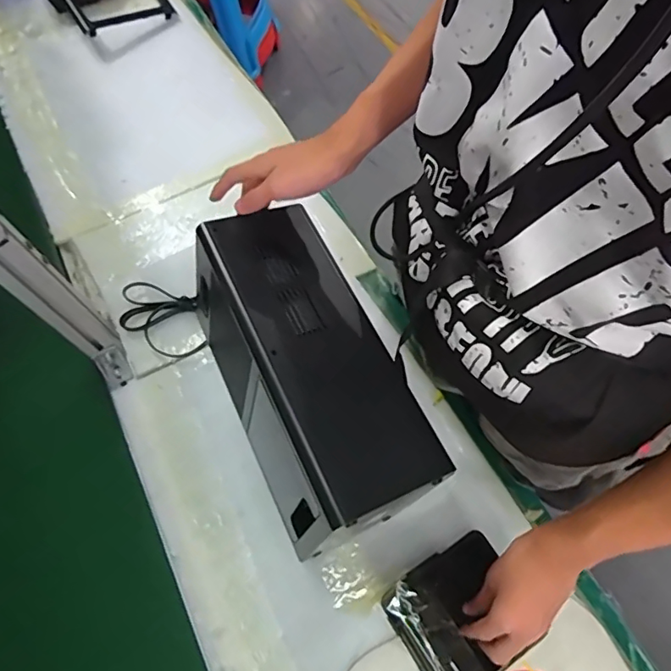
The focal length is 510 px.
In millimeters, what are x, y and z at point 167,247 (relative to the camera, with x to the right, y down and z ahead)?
(-269, -140, 815)

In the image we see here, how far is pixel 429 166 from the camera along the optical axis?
0.371 metres

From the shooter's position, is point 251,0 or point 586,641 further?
point 251,0

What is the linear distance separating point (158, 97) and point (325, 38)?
4.555ft

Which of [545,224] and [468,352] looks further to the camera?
[468,352]

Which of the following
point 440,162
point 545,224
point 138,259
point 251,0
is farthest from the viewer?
point 251,0

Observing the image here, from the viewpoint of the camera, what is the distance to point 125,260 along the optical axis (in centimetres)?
79.8

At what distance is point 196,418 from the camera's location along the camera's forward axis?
0.699 metres

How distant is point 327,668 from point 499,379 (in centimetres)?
39.4

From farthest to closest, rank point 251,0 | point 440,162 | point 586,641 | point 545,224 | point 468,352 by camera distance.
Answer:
1. point 251,0
2. point 586,641
3. point 468,352
4. point 440,162
5. point 545,224

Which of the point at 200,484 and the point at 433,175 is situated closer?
the point at 433,175

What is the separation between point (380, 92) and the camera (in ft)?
1.484

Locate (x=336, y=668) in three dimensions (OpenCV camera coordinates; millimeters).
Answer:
(1, 365, 559)

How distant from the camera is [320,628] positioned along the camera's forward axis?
0.575m

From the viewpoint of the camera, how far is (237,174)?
1.757 ft

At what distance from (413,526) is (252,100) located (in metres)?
0.762

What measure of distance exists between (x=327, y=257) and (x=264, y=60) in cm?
177.4

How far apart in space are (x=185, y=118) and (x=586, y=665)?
1082mm

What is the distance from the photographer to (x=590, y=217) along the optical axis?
26.7cm

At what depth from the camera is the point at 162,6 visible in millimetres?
1049

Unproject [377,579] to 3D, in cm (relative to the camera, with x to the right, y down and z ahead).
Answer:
(4.9, 28.5, 59.6)

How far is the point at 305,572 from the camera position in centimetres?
60.1

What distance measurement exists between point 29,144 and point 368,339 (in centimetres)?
74.6
